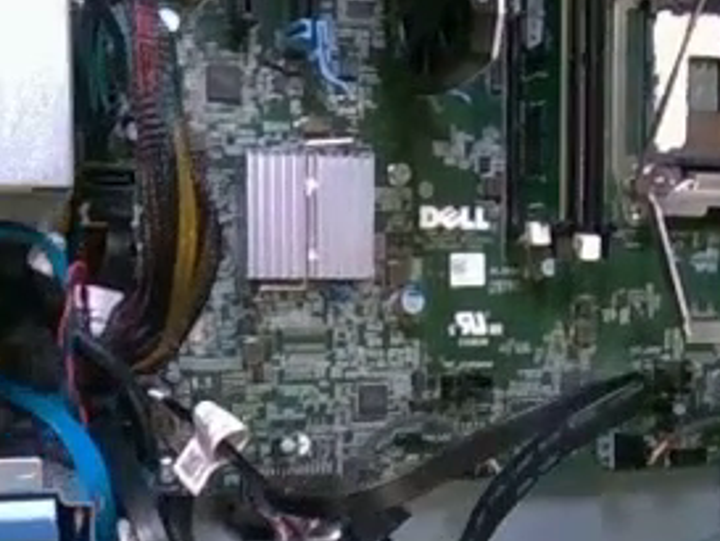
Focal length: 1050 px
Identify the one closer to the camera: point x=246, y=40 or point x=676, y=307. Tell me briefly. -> Point x=246, y=40.
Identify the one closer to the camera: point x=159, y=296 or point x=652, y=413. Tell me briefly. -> Point x=159, y=296.
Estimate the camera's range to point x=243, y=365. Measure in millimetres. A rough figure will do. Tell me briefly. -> 347 millimeters or so.
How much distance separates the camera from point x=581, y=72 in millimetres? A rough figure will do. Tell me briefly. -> It's 387 millimeters away.
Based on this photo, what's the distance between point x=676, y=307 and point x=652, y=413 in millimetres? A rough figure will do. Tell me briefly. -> It's about 41 millimeters.
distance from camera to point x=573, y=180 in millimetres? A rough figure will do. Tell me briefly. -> 376 millimeters or so.
